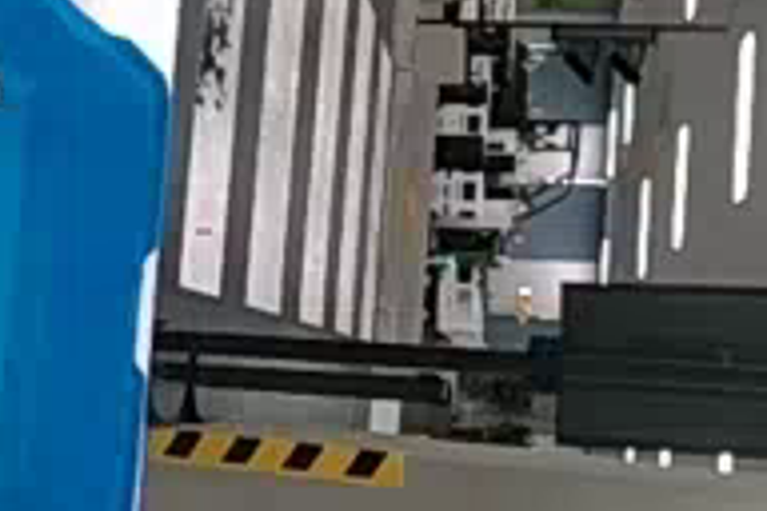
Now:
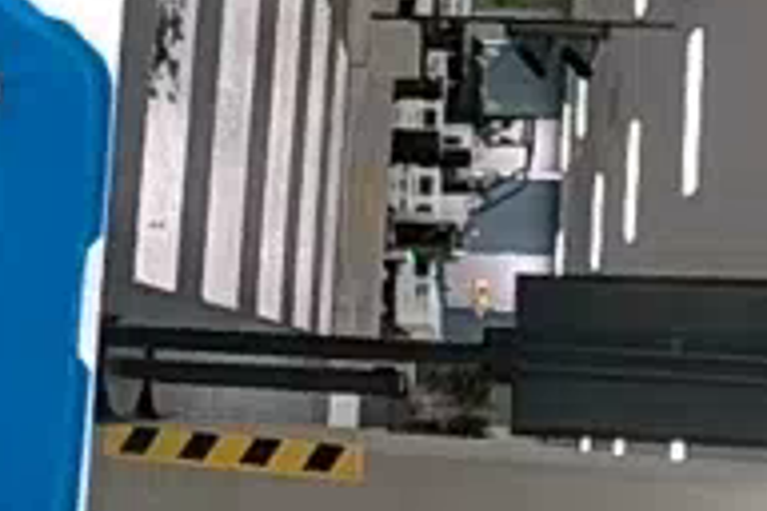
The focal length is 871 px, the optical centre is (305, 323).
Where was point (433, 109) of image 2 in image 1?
[477, 115]
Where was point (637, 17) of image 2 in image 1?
[687, 21]
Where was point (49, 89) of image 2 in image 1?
[110, 104]
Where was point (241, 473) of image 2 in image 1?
[283, 477]
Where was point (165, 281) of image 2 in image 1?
[210, 286]
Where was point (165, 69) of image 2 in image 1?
[212, 77]
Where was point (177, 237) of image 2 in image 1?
[223, 243]
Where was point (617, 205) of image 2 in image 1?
[664, 212]
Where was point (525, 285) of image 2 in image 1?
[570, 294]
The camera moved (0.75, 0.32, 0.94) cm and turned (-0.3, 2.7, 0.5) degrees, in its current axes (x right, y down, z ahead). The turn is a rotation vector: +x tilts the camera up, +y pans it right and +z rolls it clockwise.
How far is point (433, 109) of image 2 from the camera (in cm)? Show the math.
In image 1: (477, 115)
Lens distortion: small
With the camera's turn undone = (477, 115) rotated by (0.3, -2.7, -0.5) degrees = (433, 111)
Shift in y = 111 - 109 = 2 px, too small to triangulate
Estimated depth: about 775.3 cm
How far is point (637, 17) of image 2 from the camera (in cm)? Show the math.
In image 1: (687, 21)
Lens distortion: small
With the camera's turn undone = (687, 21) rotated by (0.3, -2.7, -0.5) degrees = (637, 19)
Shift in y = 19 - 17 = 2 px, too small to triangulate
Estimated depth: about 692.8 cm
